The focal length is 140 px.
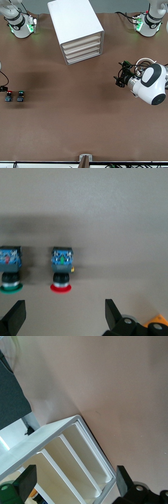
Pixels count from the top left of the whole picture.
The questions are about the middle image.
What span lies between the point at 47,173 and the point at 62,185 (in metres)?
0.029

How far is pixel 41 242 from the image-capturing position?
0.238 meters

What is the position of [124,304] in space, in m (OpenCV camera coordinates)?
(0.087, 0.113, 0.297)

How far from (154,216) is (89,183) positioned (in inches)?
5.12

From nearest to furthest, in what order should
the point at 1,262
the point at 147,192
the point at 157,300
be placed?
1. the point at 1,262
2. the point at 147,192
3. the point at 157,300

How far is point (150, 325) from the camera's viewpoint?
102 mm

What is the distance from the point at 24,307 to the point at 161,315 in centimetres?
31.0

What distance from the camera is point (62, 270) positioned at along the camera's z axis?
0.228 m

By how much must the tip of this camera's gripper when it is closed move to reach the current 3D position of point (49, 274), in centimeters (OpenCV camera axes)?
(-4.5, -1.7, 9.5)

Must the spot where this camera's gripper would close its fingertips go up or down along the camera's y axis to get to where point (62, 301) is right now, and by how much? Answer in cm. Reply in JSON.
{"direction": "down", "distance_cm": 4.3}

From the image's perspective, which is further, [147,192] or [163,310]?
[163,310]

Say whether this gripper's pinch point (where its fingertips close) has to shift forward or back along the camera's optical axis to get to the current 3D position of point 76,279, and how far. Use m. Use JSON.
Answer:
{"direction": "forward", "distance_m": 0.105}

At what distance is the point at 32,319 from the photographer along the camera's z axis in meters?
0.281

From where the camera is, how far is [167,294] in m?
0.303

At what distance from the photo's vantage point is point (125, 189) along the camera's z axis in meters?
0.229

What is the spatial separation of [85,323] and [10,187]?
11.90 inches

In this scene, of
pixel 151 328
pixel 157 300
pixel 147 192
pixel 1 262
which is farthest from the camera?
pixel 157 300

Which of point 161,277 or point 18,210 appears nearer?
point 18,210

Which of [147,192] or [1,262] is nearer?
[1,262]

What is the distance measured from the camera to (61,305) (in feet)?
0.918

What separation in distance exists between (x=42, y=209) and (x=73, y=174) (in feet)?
0.244

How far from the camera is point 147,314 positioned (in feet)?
1.025

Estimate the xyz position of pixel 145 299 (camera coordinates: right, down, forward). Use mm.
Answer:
(131, 101, 299)

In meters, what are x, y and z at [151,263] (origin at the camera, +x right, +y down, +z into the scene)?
(0.133, 0.023, 0.276)

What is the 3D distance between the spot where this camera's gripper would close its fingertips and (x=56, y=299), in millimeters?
122

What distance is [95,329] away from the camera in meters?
0.308

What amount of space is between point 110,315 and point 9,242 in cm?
20.2
